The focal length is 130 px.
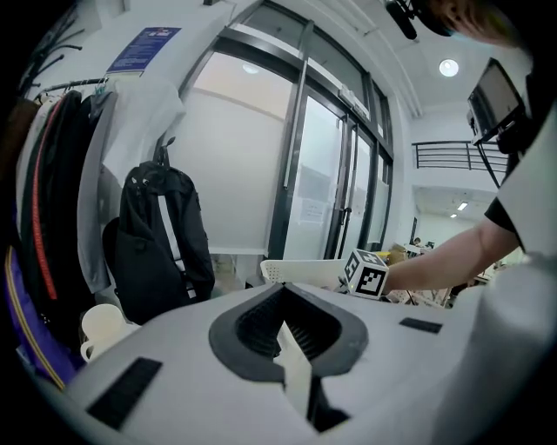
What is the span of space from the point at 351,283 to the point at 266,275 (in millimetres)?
178

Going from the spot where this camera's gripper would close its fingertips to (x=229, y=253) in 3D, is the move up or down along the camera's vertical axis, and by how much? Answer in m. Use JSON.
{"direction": "down", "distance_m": 0.221}

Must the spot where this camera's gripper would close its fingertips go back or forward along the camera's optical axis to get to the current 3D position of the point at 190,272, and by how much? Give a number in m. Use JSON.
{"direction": "forward", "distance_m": 0.253}

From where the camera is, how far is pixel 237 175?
0.937 meters

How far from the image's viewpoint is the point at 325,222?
4.807 feet

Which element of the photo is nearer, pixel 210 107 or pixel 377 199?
pixel 210 107

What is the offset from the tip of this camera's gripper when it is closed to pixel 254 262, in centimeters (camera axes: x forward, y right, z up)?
(103.3, -24.5, -34.0)

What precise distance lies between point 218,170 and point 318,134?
1.073 metres

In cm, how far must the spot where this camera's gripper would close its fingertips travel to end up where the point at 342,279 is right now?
22.3

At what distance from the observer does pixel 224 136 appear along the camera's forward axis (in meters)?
0.843

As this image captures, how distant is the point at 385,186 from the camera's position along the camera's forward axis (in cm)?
228.8

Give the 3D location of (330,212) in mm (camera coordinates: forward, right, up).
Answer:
(1472, 576, 83)

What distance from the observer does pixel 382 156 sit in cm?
209.7

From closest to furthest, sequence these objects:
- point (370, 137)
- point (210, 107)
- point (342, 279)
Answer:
point (342, 279)
point (210, 107)
point (370, 137)

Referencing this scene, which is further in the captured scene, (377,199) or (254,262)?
(377,199)

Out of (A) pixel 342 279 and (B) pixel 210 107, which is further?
(B) pixel 210 107

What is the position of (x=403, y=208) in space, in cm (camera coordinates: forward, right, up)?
(210.8, 250.9, 23.4)

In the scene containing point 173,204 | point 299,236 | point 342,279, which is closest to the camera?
point 342,279

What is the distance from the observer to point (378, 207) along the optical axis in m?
2.161

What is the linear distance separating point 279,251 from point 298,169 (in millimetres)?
782

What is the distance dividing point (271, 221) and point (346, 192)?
103.2 cm

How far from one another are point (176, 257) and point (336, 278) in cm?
53.7

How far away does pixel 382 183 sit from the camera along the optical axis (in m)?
2.173

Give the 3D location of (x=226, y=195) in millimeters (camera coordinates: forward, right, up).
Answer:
(929, -402, 176)

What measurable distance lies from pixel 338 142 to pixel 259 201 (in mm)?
1207

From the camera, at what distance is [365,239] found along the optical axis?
6.330ft

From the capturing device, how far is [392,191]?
2.292 m
